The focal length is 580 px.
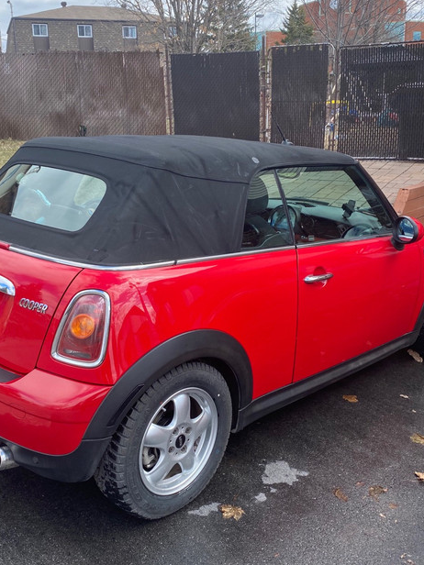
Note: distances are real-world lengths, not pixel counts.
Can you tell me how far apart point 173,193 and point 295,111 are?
31.9ft

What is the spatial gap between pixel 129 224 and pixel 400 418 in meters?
2.19

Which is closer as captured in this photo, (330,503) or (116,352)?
(116,352)

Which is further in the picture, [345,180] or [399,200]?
[399,200]

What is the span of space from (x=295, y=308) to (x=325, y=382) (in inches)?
24.4

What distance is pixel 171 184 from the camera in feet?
8.47

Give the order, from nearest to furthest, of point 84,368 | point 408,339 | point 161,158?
point 84,368 → point 161,158 → point 408,339

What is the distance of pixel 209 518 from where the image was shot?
2.66 m

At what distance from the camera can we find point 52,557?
94.1 inches

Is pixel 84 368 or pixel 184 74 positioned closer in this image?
pixel 84 368

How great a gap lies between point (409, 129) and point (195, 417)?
9.16 meters

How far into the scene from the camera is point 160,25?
2117 cm

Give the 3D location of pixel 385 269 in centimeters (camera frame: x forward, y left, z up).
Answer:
(353, -104, 8)

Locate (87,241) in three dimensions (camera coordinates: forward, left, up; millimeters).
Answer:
(2376, 512, 168)

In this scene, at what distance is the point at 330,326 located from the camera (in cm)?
322

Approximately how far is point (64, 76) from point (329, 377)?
12726 millimetres

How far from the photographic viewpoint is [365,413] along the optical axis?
144 inches

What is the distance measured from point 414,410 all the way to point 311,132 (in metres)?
8.75

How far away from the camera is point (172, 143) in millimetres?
2907

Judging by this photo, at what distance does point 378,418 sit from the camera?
3.60 metres

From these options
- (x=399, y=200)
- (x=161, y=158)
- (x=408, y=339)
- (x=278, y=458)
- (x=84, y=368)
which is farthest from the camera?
(x=399, y=200)

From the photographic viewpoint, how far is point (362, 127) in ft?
35.9

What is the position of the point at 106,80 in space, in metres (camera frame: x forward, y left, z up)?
(13.73, 2.53, 4.87)
